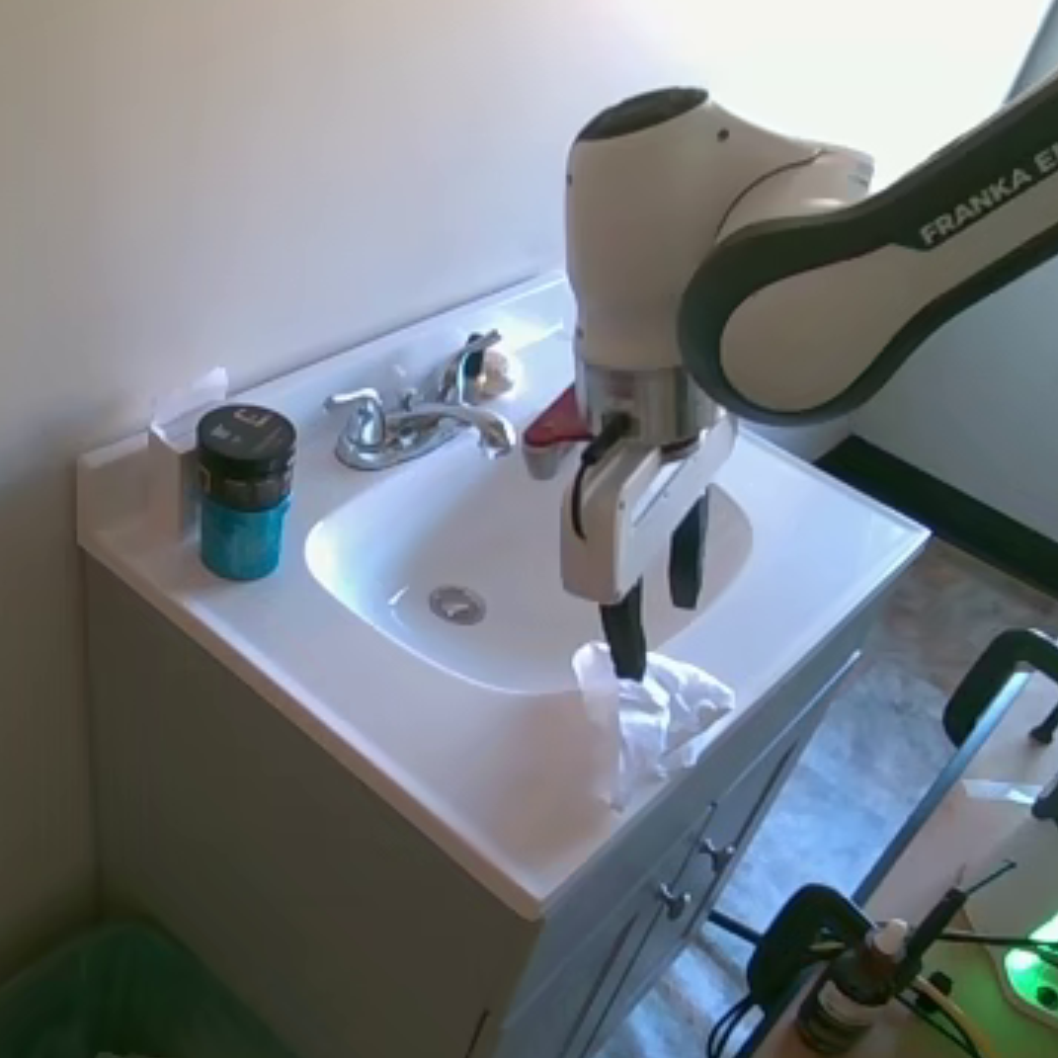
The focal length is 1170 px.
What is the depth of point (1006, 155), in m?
0.473
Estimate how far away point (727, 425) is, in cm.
77.4
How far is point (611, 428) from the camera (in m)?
0.674
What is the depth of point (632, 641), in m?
0.755
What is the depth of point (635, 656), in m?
0.764
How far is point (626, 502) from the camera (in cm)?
66.7
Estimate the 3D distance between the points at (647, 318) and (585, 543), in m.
0.128
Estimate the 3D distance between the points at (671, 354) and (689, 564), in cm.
20.6
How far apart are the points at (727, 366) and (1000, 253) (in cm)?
11.7
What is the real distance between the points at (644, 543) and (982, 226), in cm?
26.1
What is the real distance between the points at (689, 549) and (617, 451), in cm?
15.7
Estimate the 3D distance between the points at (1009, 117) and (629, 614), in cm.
34.2
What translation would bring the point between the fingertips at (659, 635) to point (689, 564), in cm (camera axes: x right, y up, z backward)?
2.1, 4.9, -0.1
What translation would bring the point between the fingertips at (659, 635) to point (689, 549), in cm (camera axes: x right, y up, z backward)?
1.9, 5.9, 0.7
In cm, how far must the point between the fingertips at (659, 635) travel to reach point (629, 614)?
8.5
